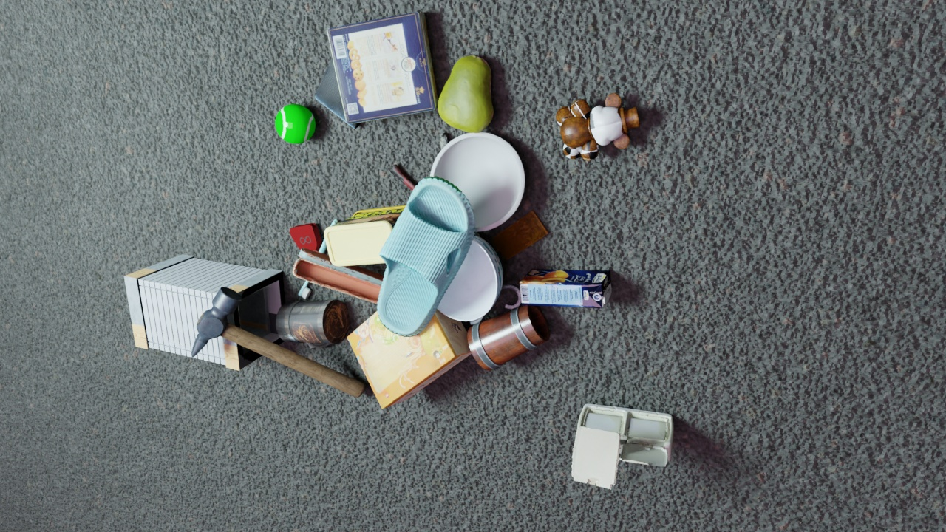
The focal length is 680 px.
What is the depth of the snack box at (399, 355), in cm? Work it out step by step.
Edges: (363, 372), (461, 322)
Actual size: about 18.7 cm
Size in the image = sqrt((461 - 363)^2 + (372 - 322)^2) = 110 px
Depth = focal length * actual size / size in the image = 680 * 18.7 / 110 = 115.6 cm
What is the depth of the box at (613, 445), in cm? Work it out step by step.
Edges: (572, 447), (671, 447)
Actual size: about 14.7 cm
Size in the image = 671 - 572 = 99 px
Depth = focal length * actual size / size in the image = 680 * 14.7 / 99 = 101.0 cm
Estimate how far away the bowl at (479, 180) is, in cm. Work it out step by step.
Edges: (450, 140), (512, 215)
Actual size: about 14.9 cm
Size in the image = sqrt((512 - 450)^2 + (215 - 140)^2) = 97 px
Depth = focal length * actual size / size in the image = 680 * 14.9 / 97 = 104.5 cm
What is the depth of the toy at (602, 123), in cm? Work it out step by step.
Edges: (560, 135), (639, 117)
Actual size: about 11.3 cm
Size in the image = sqrt((639 - 560)^2 + (135 - 117)^2) = 81 px
Depth = focal length * actual size / size in the image = 680 * 11.3 / 81 = 94.9 cm
